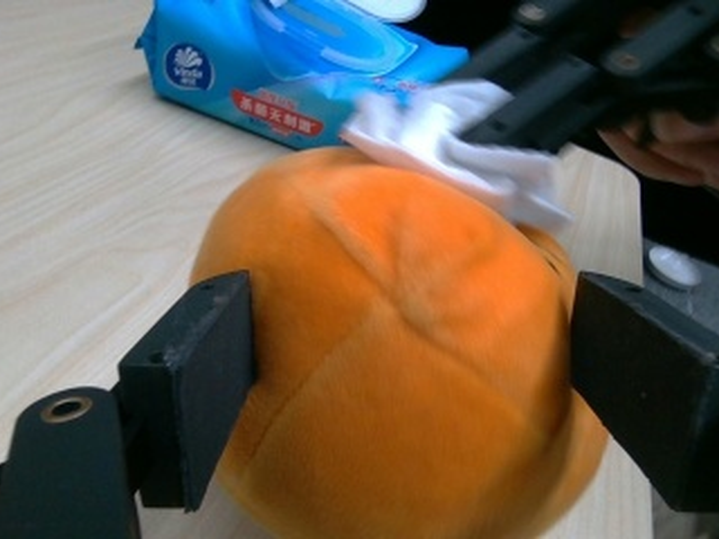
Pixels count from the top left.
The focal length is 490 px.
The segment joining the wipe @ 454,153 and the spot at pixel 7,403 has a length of 16.6 centimetres.
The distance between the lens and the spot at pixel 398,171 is 10.0 centimetres.
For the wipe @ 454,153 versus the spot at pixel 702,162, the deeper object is the spot at pixel 702,162.
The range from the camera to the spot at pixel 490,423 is 8.3 centimetres.
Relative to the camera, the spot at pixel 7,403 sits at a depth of 16.5 centimetres.
